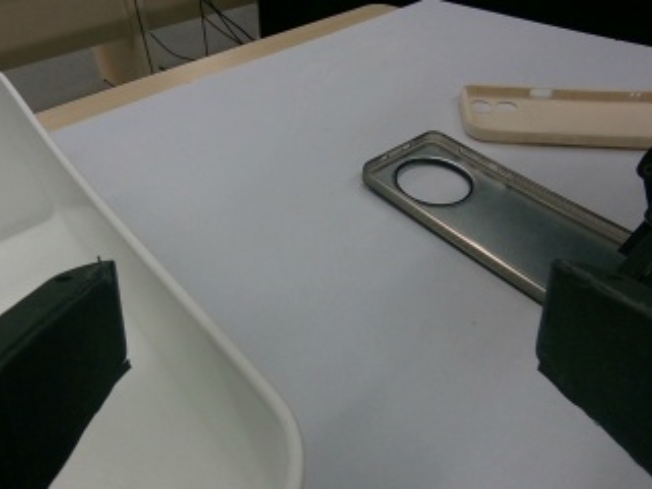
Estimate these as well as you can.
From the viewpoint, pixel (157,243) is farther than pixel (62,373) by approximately 199 mm.
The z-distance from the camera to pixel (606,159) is 339 mm.
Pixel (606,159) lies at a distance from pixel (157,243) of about 324 mm.
